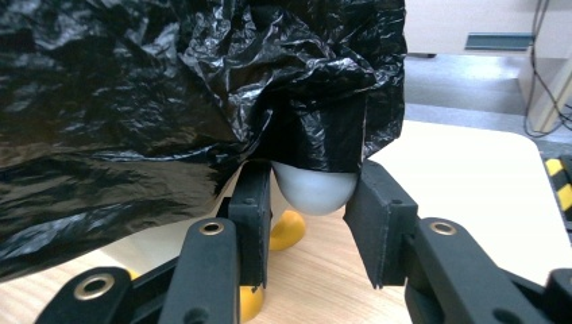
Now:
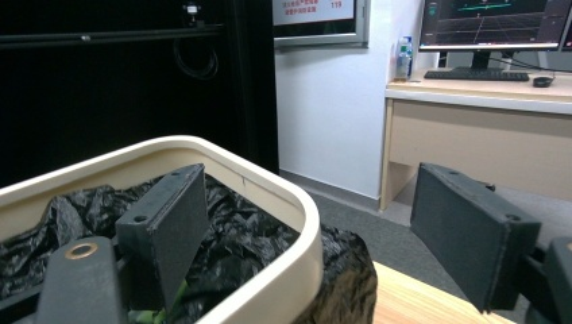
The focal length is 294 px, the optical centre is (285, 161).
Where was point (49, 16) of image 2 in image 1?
out of view
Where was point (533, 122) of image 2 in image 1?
out of view
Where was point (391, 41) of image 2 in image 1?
out of view
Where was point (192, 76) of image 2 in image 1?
out of view
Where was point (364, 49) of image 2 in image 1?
out of view
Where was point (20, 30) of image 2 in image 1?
out of view
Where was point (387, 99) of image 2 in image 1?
out of view
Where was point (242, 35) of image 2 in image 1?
out of view
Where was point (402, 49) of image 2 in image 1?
out of view
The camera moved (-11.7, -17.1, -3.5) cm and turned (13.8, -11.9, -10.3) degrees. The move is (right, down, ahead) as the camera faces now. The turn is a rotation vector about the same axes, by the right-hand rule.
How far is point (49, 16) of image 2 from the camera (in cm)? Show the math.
Match in image 1: out of view, so can't triangulate
Depth by eye ≈ 105.6 cm
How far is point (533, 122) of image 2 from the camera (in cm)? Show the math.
Match in image 1: out of view, so can't triangulate
Depth by eye ≈ 111.7 cm
